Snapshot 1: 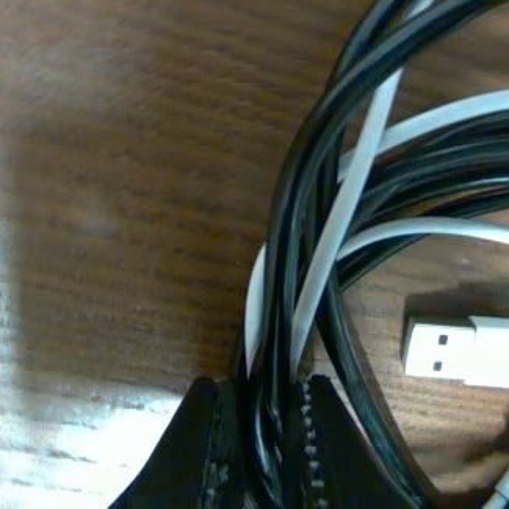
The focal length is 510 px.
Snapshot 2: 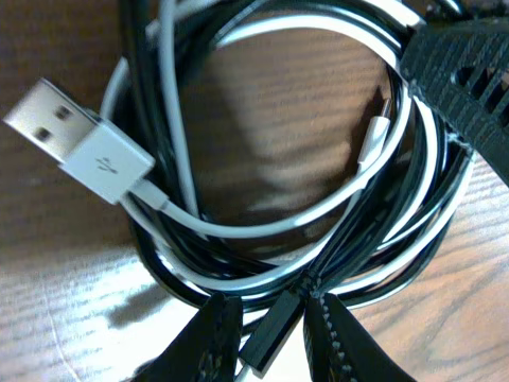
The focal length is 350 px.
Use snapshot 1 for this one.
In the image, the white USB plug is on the right.
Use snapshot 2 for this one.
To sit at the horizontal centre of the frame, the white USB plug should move right.
